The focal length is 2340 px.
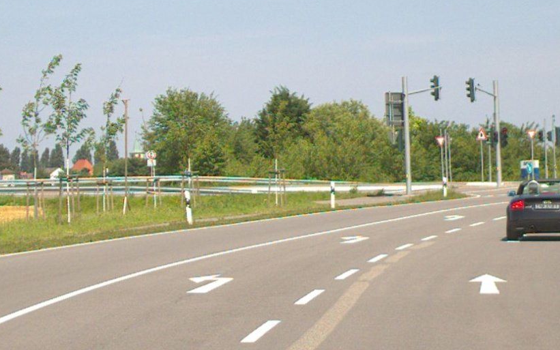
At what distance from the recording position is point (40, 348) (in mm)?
19170

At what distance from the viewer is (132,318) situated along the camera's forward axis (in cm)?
2308

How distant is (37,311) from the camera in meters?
24.0

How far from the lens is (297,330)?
21.5m

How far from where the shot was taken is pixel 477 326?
21.9 meters

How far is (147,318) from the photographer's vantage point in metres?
23.1

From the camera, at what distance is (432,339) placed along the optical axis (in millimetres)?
20116

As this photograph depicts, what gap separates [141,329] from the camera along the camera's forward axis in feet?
70.9
